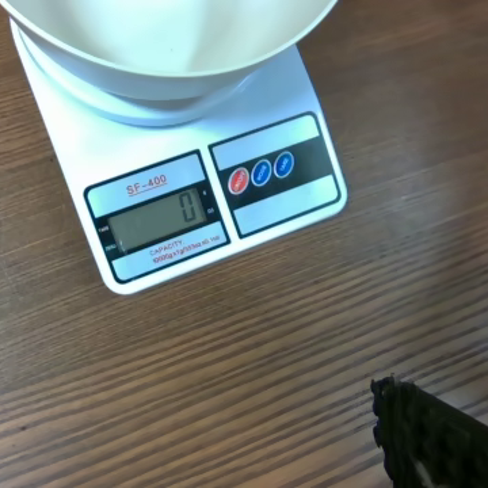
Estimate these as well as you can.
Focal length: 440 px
the small white digital scale at <195, 202> side-to-side offset relative to the gripper (mm; count right as positive)	8
end effector advance needed to reach the small white digital scale at <195, 202> (mm)	159
